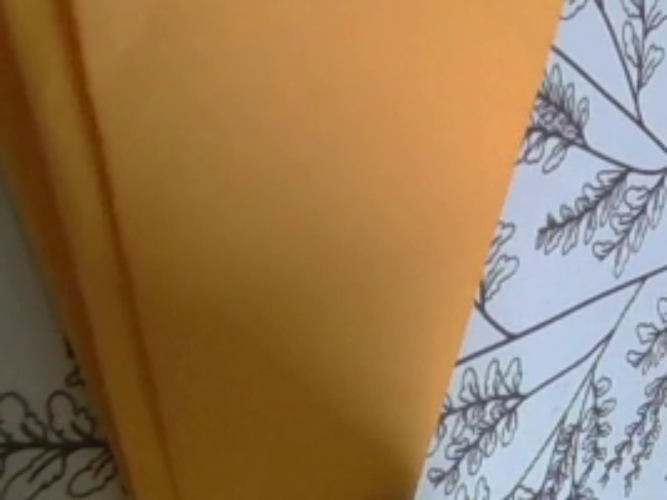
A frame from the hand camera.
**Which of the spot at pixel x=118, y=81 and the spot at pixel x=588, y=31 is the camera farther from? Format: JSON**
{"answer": "spot at pixel x=588, y=31"}

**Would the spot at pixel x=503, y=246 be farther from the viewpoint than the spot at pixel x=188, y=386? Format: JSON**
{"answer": true}

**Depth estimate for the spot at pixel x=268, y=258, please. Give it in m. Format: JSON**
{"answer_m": 0.073}

